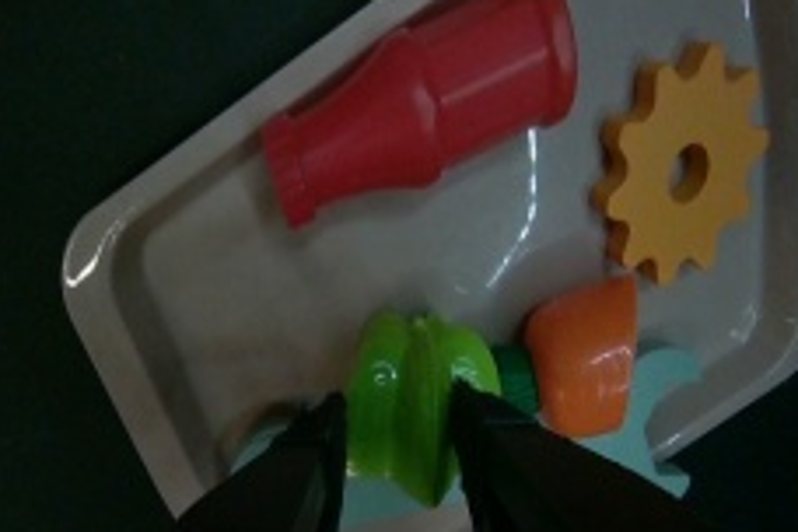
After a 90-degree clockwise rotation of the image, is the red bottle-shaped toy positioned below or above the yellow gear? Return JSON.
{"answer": "above"}
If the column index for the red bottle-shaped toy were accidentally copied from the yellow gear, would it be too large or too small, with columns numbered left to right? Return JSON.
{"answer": "too large"}
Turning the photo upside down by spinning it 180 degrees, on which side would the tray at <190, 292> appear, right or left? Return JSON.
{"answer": "right"}
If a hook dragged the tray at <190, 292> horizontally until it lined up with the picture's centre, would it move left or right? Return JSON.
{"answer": "right"}
